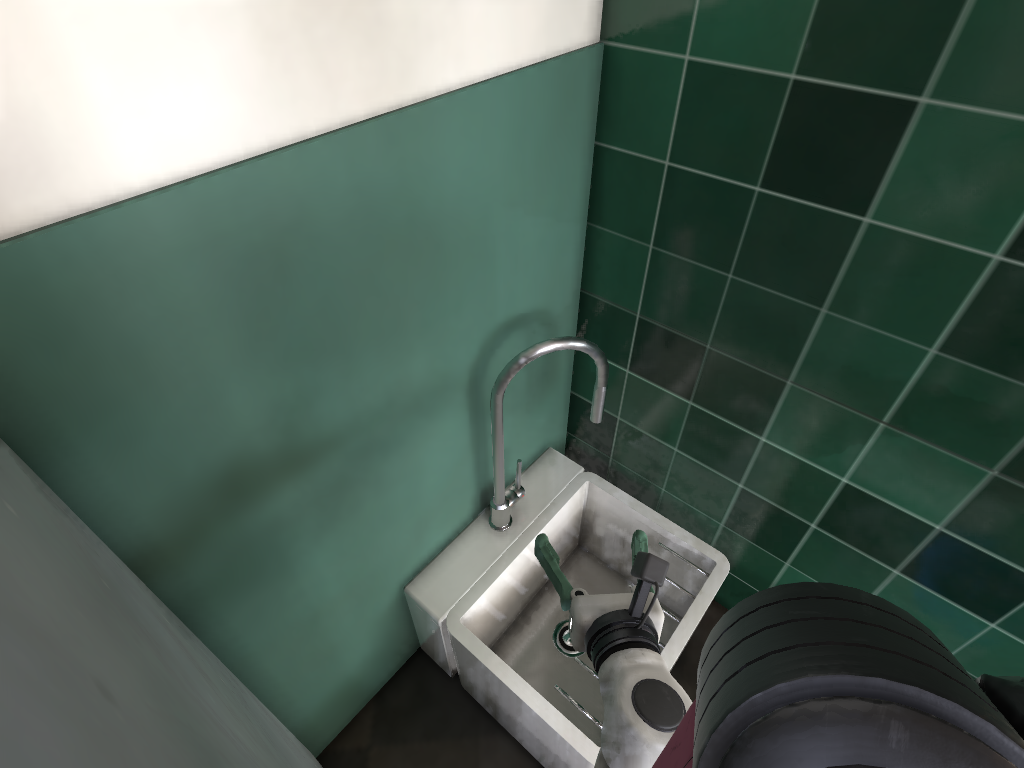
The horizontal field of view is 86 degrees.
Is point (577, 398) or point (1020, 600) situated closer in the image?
point (1020, 600)

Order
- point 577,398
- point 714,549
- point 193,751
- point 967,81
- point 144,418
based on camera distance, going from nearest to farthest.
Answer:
point 193,751, point 144,418, point 967,81, point 714,549, point 577,398

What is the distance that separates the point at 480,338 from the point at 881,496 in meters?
0.745

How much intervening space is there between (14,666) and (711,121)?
906 mm

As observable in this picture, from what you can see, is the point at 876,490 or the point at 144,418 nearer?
the point at 144,418

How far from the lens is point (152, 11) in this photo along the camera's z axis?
41.9cm

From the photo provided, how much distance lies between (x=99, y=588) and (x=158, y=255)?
285mm

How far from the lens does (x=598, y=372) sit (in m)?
1.013

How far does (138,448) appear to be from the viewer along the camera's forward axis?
558mm

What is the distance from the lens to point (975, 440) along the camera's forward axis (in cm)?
80.0

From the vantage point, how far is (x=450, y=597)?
1116 mm

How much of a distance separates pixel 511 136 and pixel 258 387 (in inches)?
18.94

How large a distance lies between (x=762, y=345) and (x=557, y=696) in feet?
2.932

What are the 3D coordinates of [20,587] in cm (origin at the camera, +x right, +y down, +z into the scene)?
(-19.1, 7.9, 21.3)

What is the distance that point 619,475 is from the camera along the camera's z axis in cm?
141.6

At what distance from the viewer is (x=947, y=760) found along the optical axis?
0.465 ft

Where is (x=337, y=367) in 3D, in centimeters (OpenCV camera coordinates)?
(-22.9, -2.2, 72.0)

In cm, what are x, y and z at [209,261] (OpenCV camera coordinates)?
(-29.1, -11.8, 52.8)

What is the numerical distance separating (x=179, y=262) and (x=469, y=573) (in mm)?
851

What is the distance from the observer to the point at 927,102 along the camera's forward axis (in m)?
0.636

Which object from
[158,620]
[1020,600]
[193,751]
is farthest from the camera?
[1020,600]

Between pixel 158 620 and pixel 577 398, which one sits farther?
pixel 577 398

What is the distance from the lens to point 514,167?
81.4 cm
